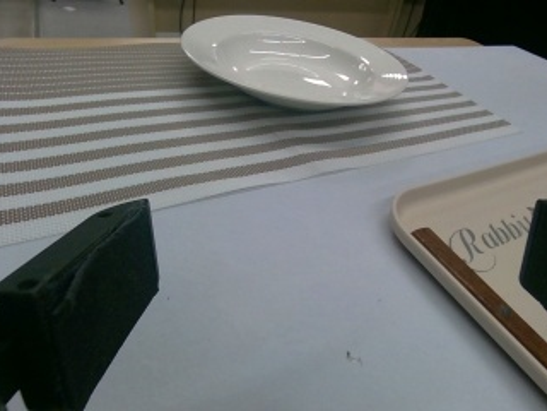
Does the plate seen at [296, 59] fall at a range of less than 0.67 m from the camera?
yep
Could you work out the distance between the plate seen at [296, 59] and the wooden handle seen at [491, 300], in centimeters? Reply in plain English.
Measured point to point, the plate seen at [296, 59] and the wooden handle seen at [491, 300] are 31.6 cm apart.
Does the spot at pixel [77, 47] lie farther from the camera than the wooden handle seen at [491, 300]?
yep
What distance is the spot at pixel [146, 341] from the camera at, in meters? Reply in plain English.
From the lens, the spot at pixel [146, 341] is about 0.158 m away.
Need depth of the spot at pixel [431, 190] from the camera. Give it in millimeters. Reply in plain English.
The spot at pixel [431, 190] appears at a camera distance of 247 mm.
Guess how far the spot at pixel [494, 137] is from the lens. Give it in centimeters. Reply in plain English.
The depth of the spot at pixel [494, 137] is 35.1 cm.
